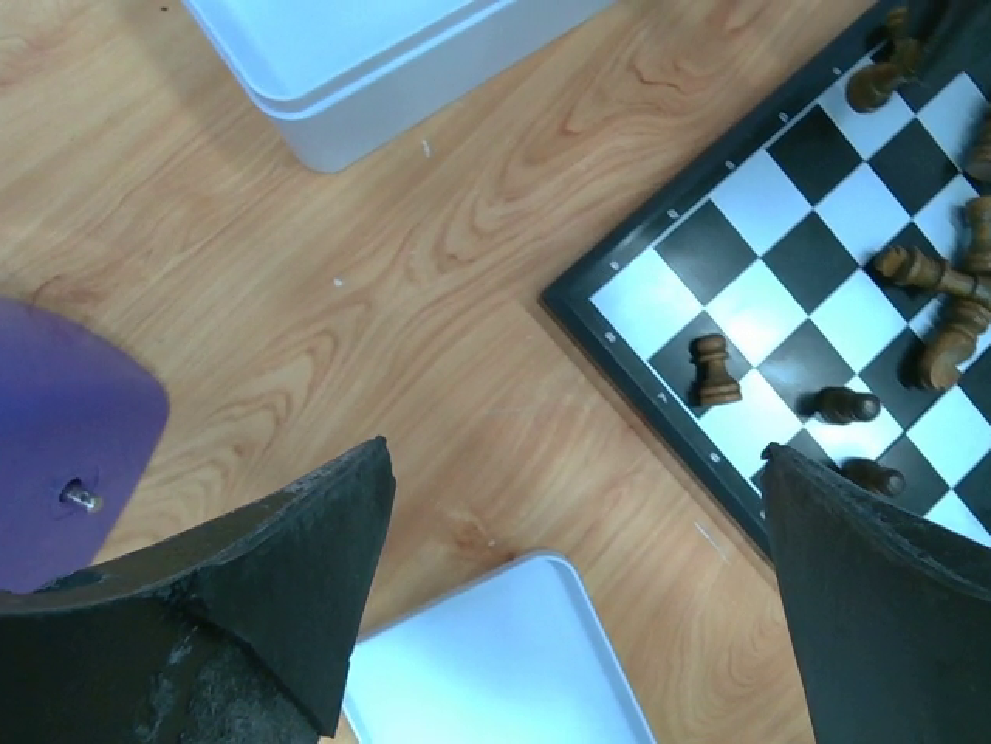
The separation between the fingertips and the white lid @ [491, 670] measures 15.7 cm.
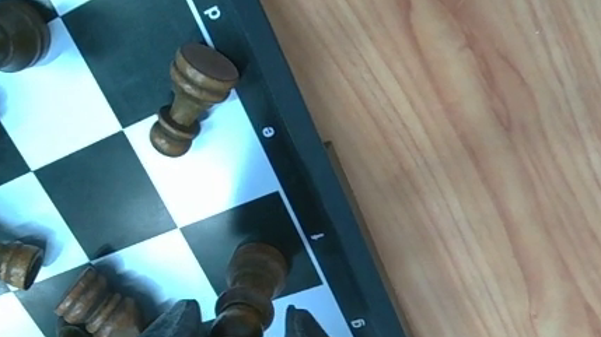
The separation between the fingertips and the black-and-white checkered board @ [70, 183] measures 6.4 cm.
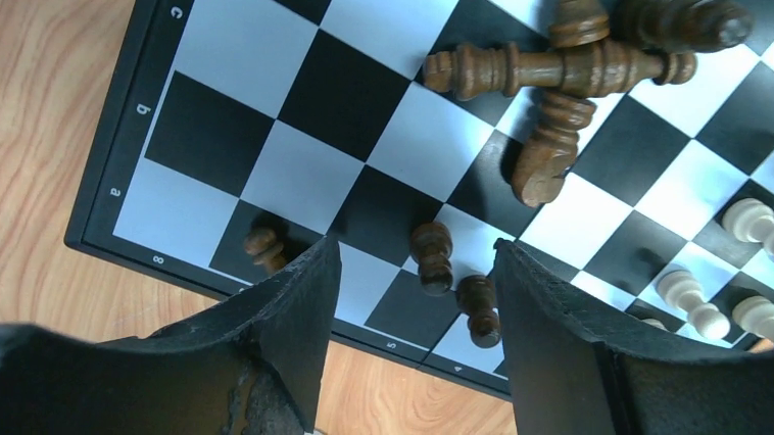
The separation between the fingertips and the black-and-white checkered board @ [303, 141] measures 5.1 cm.
